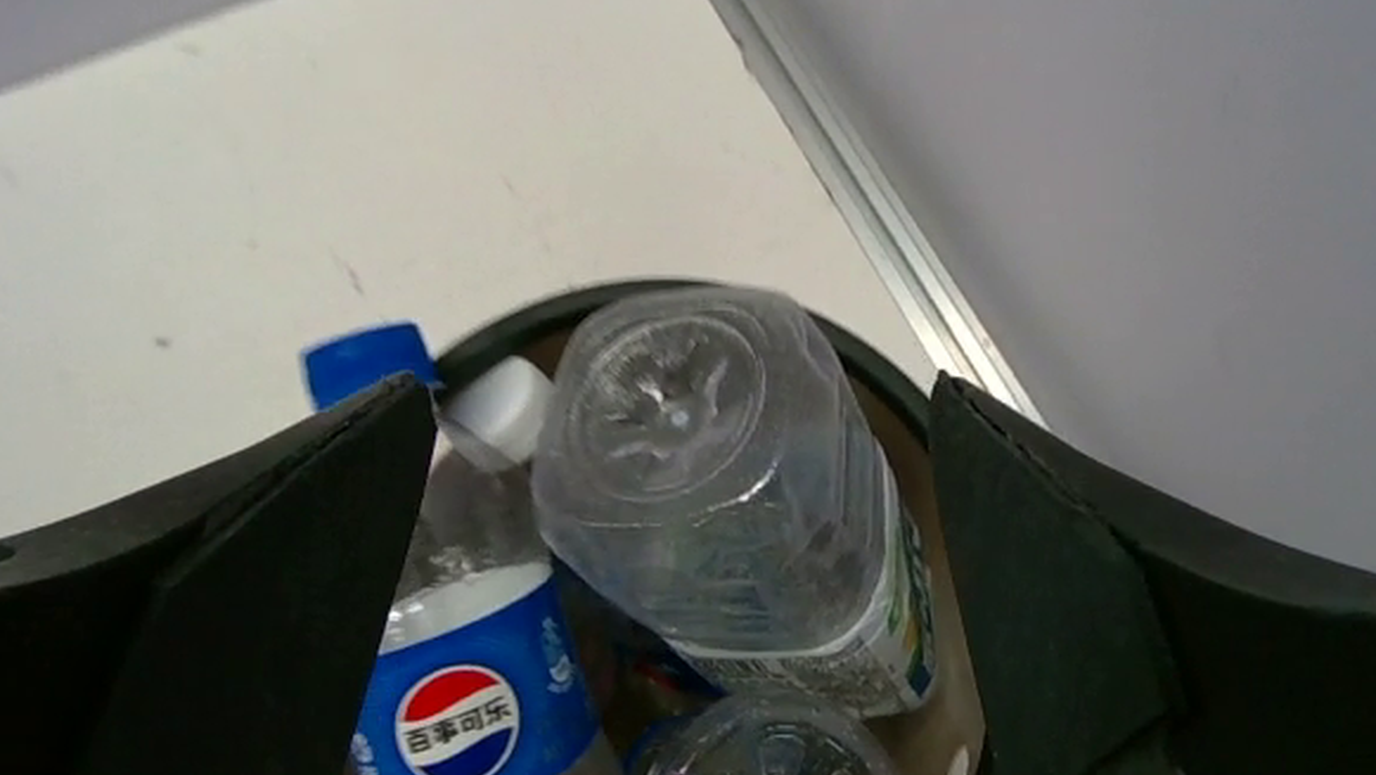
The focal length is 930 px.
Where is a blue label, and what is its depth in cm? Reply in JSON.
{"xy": [477, 716], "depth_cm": 20.4}
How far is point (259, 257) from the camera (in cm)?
55.1
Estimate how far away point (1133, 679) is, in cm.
7.7
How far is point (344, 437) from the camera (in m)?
0.12
